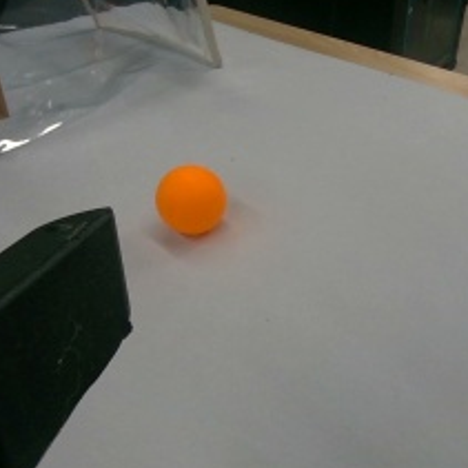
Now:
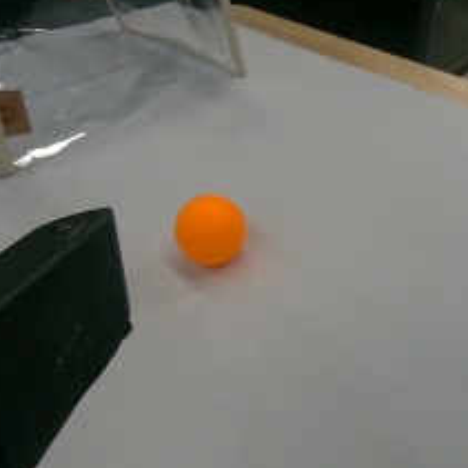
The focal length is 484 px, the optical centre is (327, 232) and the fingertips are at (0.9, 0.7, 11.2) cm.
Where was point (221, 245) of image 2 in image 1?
[202, 215]
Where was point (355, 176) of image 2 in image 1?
[334, 153]
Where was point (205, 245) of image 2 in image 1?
[186, 214]
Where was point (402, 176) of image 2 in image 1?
[380, 151]
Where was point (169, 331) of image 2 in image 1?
[153, 301]
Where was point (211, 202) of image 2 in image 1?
[191, 173]
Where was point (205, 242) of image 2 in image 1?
[186, 212]
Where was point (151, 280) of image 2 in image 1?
[135, 251]
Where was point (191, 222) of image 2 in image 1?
[172, 192]
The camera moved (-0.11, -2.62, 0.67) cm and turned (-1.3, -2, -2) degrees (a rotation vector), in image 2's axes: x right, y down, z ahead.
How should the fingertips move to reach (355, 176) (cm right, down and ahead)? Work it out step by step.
In image 1: (334, 153)
Lens distortion: small
Without the rotation = (334, 153) rotated by (1.3, 2, 2) degrees = (354, 142)
Parallax in y = 142 - 176 = -34 px
Pixels from centre = 142 - 232 = -90 px
Depth = (focal length · move down - pixels from centre · move ahead) / parallax = (484 · (-2.62) - (-90) · 0.67) / (-34) = (-1268.08 - (-60.3)) / (-34) = -1207.78 / (-34) = 35.5 cm
Right of the camera = (x - centre x) · depth / focal length = (355 - 327) · 35.5 / 484 = 2.1 cm
Down from the camera = (y - centre y) · depth / focal length = (176 - 232) · 35.5 / 484 = -4.1 cm
Offset = (right, down, depth) - fingertips = (2.1, -4.1, 35.5) - (0.9, 0.7, 11.2) = (1.2, -4.8, 24.3) cm
If I closed now, would that point be between the fingertips? no
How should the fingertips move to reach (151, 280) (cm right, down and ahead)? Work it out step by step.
In image 1: (135, 251)
Lens distortion: small
Without the rotation = (135, 251) rotated by (1.3, 2, 2) degrees = (154, 234)
Parallax in y = 234 - 280 = -46 px
Pixels from centre = 234 - 232 = 2 px
Depth = (focal length · move down - pixels from centre · move ahead) / parallax = (484 · (-2.62) - 2 · 0.67) / (-46) = (-1268.08 - 1.34) / (-46) = -1269.42 / (-46) = 27.6 cm
Right of the camera = (x - centre x) · depth / focal length = (151 - 327) · 27.6 / 484 = -10.0 cm
Down from the camera = (y - centre y) · depth / focal length = (280 - 232) · 27.6 / 484 = 2.7 cm
Offset = (right, down, depth) - fingertips = (-10.0, 2.7, 27.6) - (0.9, 0.7, 11.2) = (-10.9, 2.0, 16.4) cm
If I closed now, would that point be between the fingertips? no
